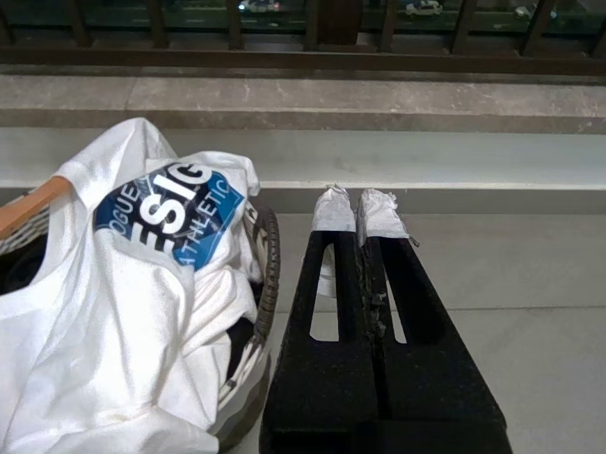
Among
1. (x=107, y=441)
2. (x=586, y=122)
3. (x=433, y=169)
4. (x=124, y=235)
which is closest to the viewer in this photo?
(x=107, y=441)

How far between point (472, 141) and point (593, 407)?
1.584 ft

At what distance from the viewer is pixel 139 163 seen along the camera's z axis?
54.7cm

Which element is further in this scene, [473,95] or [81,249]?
[473,95]

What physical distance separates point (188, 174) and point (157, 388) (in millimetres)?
221

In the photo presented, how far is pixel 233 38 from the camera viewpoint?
74.0cm

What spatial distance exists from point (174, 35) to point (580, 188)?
0.829 m

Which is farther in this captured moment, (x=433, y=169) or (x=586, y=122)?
(x=433, y=169)

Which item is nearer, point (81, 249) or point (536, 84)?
point (81, 249)

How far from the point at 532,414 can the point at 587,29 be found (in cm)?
64.4

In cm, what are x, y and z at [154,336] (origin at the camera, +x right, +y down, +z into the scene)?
(-11.5, 8.5, 36.0)

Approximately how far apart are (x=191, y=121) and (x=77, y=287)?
0.413 metres

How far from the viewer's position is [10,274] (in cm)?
49.9

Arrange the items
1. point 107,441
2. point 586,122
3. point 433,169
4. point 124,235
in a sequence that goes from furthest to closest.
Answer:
point 433,169 > point 586,122 > point 124,235 > point 107,441

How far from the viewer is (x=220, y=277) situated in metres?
0.432

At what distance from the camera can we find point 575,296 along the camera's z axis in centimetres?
82.5

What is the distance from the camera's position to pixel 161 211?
1.518ft

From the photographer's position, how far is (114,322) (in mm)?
368

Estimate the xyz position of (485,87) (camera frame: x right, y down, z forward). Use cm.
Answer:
(32.2, -24.7, 77.9)

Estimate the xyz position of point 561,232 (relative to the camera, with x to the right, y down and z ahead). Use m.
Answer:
(0.534, 0.010, 0.916)

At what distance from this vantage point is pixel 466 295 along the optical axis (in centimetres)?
82.4

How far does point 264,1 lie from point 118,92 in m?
0.286

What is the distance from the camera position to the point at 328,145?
831mm
